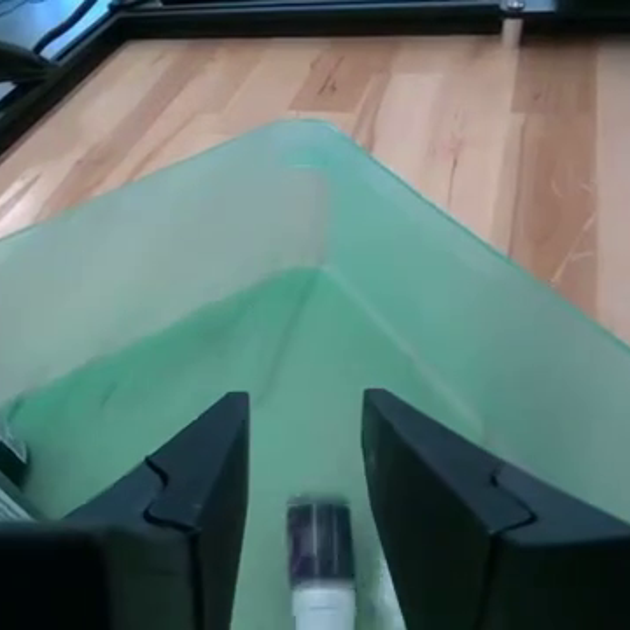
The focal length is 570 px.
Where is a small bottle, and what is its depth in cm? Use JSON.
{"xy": [317, 559], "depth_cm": 15.4}
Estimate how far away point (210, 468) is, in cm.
7.3
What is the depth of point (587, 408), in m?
0.142
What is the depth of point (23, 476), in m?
0.206
